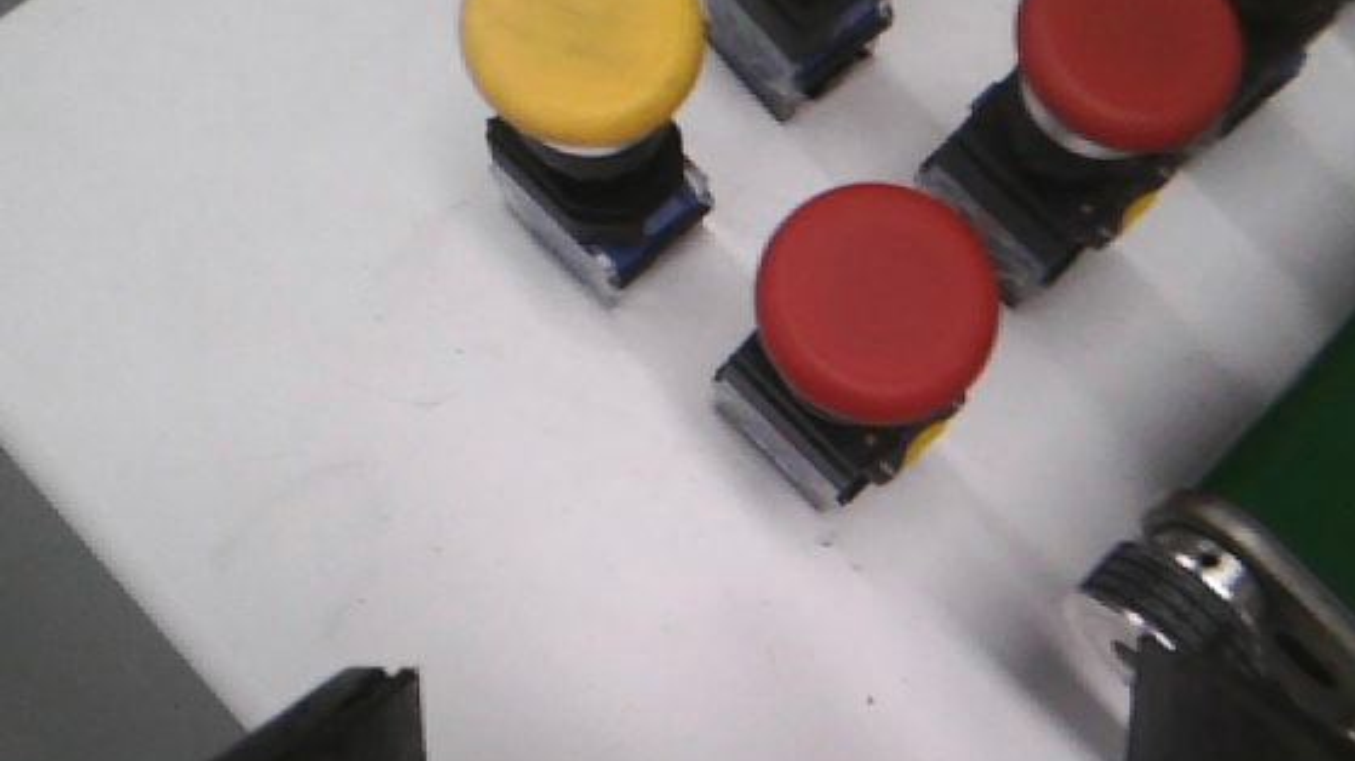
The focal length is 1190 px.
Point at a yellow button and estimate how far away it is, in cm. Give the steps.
Location: (585, 27)
Edge pixels: (464, 42), (704, 42)
Span in the image = 704 − 464 = 240 px
Physical span ≈ 3.7 cm
Depth = focal length × physical span / span in the image = 1190 × 3.7 / 240 = 18.3 cm
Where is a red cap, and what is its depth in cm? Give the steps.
Location: (876, 294)
Edge pixels: (757, 304), (997, 304)
Span in the image = 997 − 757 = 240 px
Physical span ≈ 3.7 cm
Depth = focal length × physical span / span in the image = 1190 × 3.7 / 240 = 18.3 cm
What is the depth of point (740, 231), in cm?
26.2
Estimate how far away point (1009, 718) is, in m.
0.24
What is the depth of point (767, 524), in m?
0.25
